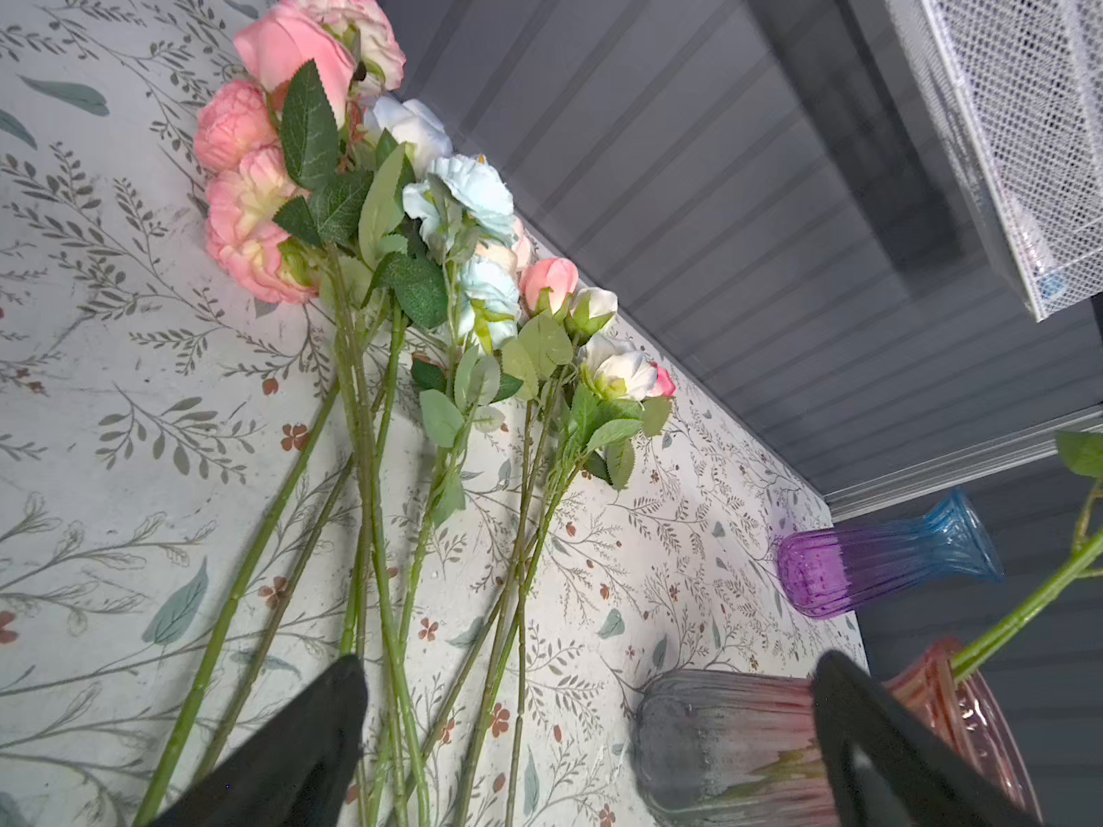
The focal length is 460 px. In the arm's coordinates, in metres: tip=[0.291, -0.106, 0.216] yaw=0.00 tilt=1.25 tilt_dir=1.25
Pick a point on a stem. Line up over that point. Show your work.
Stem: pixel (158, 785)
Going straight down, the gripper lands at: (278, 748)
Error right in the image ≈ -0.040 m
Error up in the image ≈ -0.013 m
Image right, in the arm's axes = (cos(yaw), sin(yaw)) = (cos(0.00), sin(0.00)) = (1.000, 0.000)
Image up, in the arm's axes = (-sin(yaw), cos(yaw)) = (0.000, 1.000)
Move = error right * image right + error up * image up = -0.040 * (1.000, 0.000) + (-0.013) * (0.000, 1.000) = (-0.040, -0.013) m
New position = tip + move = (0.291, -0.106) + (-0.040, -0.013) = (0.251, -0.119) m
Length of the move = sqrt((-0.040)^2 + (-0.013)^2) = 0.042 m
Already lined up (within 0.02 m)? 0.042 >= 0.02, so no
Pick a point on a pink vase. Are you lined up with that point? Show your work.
Pink vase: pixel (729, 762)
Going straight down, the gripper lands at: (278, 748)
Error right in the image ≈ 0.239 m
Error up in the image ≈ -0.002 m
Image right, in the arm's axes = (cos(yaw), sin(yaw)) = (cos(0.00), sin(0.00)) = (1.000, 0.000)
Image up, in the arm's axes = (-sin(yaw), cos(yaw)) = (0.000, 1.000)
Move = error right * image right + error up * image up = 0.239 * (1.000, 0.000) + (-0.002) * (0.000, 1.000) = (0.239, -0.002) m
New position = tip + move = (0.291, -0.106) + (0.239, -0.002) = (0.530, -0.108) m
Length of the move = sqrt(0.239^2 + (-0.002)^2) = 0.239 m
Lined up (within 0.02 m)? 0.239 >= 0.02, so no
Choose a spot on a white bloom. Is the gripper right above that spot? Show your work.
White bloom: pixel (618, 371)
Going straight down, the gripper lands at: (278, 748)
Error right in the image ≈ 0.168 m
Error up in the image ≈ 0.275 m
Image right, in the arm's axes = (cos(yaw), sin(yaw)) = (cos(0.00), sin(0.00)) = (1.000, 0.000)
Image up, in the arm's axes = (-sin(yaw), cos(yaw)) = (0.000, 1.000)
Move = error right * image right + error up * image up = 0.168 * (1.000, 0.000) + 0.275 * (0.000, 1.000) = (0.168, 0.275) m
New position = tip + move = (0.291, -0.106) + (0.168, 0.275) = (0.459, 0.169) m
Length of the move = sqrt(0.168^2 + 0.275^2) = 0.322 m
Lined up (within 0.02 m)? 0.322 >= 0.02, so no
